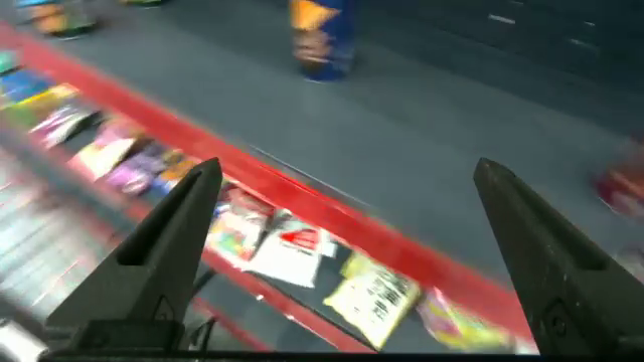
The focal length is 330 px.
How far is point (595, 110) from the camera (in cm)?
43.1
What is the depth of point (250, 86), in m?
0.429
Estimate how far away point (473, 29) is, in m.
0.452
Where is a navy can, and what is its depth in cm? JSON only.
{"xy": [322, 40], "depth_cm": 39.2}
